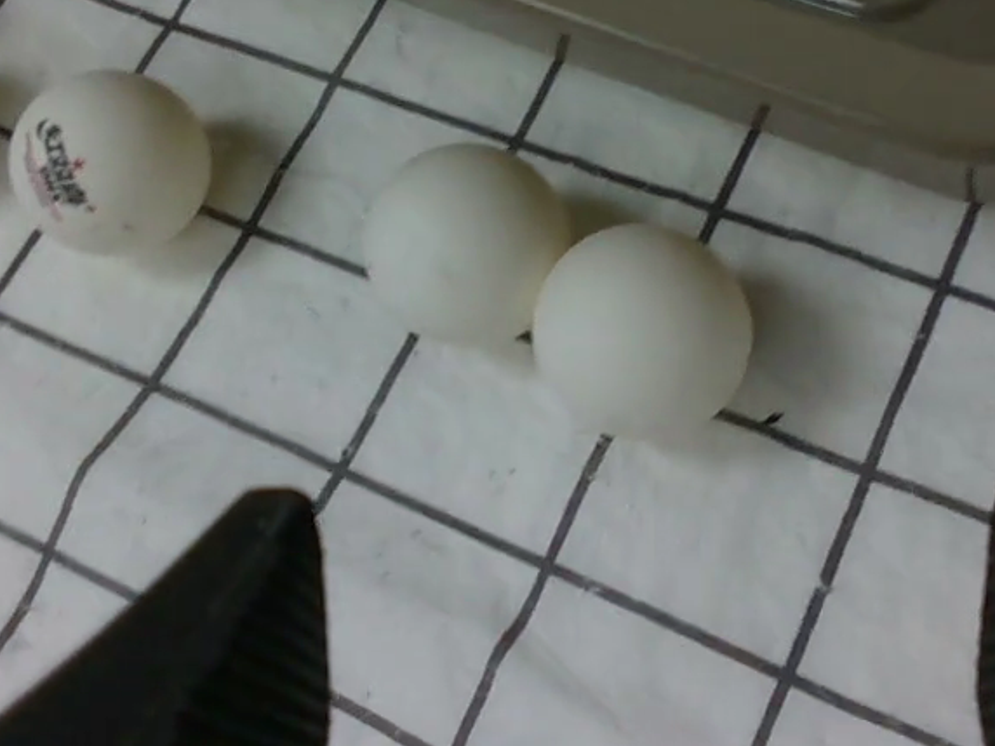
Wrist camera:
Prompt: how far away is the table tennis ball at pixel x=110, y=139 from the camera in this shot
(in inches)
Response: 12.5 in.

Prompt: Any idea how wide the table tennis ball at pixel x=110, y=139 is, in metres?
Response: 0.039 m.

